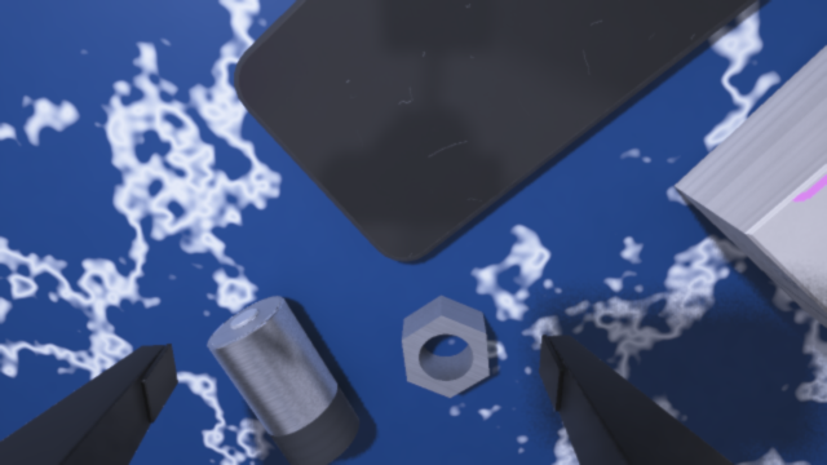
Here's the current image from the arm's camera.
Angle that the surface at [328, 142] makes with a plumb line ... 90°
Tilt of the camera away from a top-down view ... 21°
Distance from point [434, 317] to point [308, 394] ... 4.5 cm
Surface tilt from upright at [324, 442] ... 61°
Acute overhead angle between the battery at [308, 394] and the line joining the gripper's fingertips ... 64°
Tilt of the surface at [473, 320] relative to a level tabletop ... 89°
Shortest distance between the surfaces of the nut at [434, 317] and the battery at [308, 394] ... 2.2 cm
